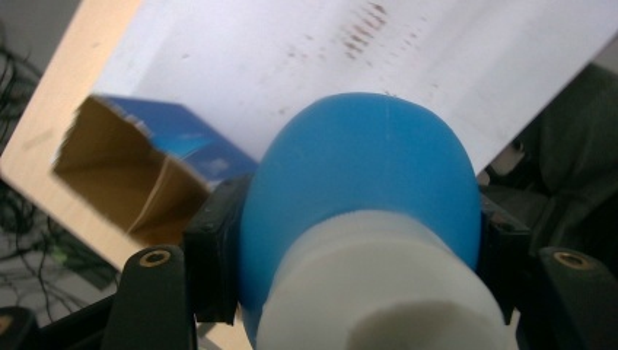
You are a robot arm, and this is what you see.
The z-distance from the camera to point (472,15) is 15.2 in.
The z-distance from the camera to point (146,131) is 11.9 in.
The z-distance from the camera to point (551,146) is 21.0 in.
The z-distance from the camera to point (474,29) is 15.3 in.
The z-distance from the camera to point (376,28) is 15.9 in.
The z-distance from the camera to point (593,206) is 19.1 in.
